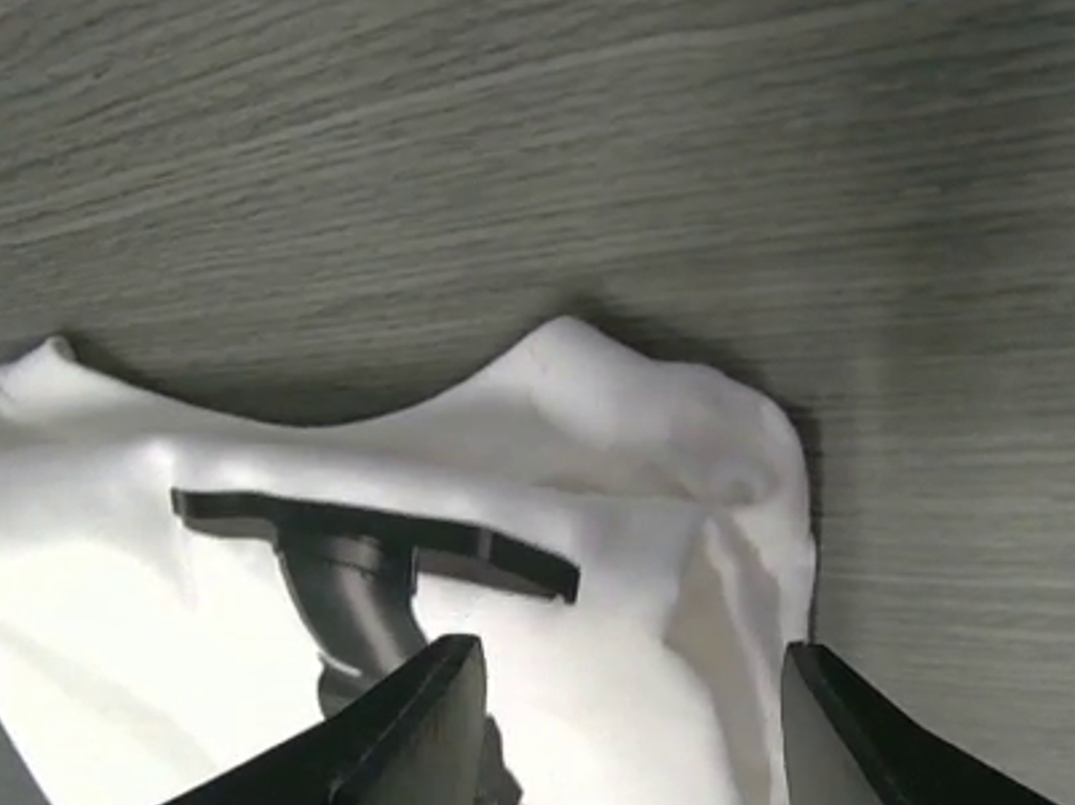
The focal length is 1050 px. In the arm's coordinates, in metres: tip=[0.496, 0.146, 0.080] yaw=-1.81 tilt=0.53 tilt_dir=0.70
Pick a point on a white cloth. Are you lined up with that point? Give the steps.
White cloth: at (140, 651)
Where the gripper would land: (737, 509)
Gap right in the picture ≈ -0.133 m
Gap up in the picture ≈ -0.059 m
Picture right, in the arm's axes = (cos(yaw), sin(yaw)) = (cos(-1.81), sin(-1.81)) = (-0.237, -0.972)
Picture up, in the arm's axes = (-sin(yaw), cos(yaw)) = (0.972, -0.237)
Move = gap right · picture right + gap up · picture up = -0.133 · (-0.237, -0.972) + (-0.059) · (0.972, -0.237) = (-0.026, 0.143) m
Goal = tip + move = (0.496, 0.146) + (-0.026, 0.143) = (0.470, 0.289) m
Distance to move = √((-0.026)² + 0.143²) = 0.145 m
Lined up (within 0.02 m)? 0.145 ≥ 0.02, so no
